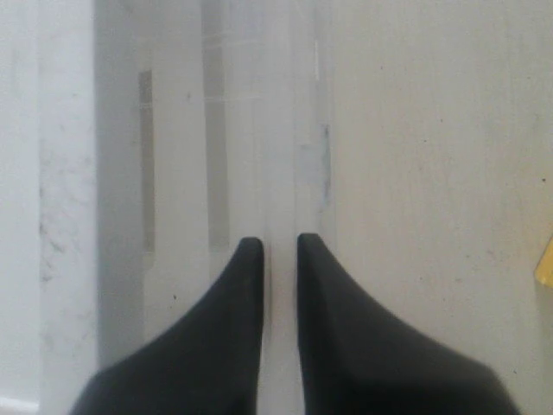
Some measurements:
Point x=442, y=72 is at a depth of 12 inches.
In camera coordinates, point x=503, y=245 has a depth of 11 inches.
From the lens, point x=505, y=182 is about 11 inches away.
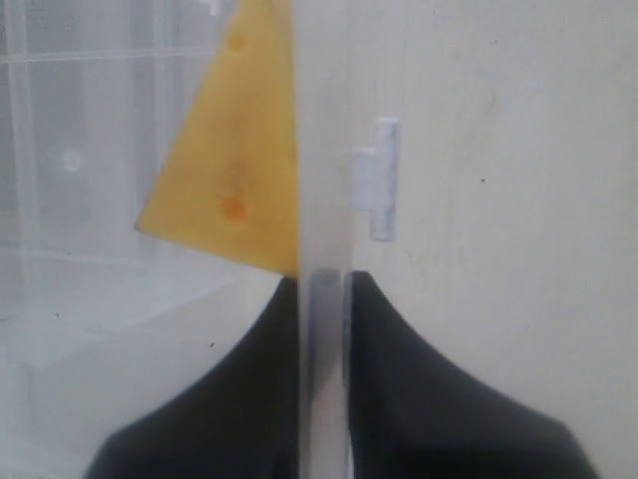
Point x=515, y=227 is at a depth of 10 inches.
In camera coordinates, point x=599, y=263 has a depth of 9 inches.
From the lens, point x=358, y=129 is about 11 inches away.
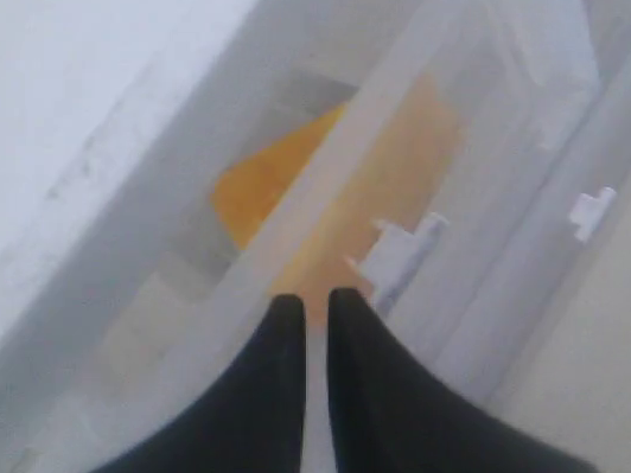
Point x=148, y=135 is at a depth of 5 inches.
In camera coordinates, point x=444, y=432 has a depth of 3 inches.
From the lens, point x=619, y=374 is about 11 inches away.
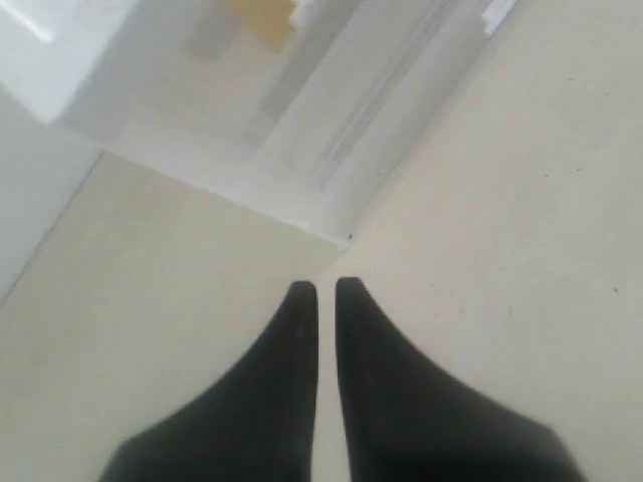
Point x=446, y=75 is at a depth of 13 inches.
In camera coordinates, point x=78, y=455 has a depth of 16 inches.
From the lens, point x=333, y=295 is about 14 inches away.
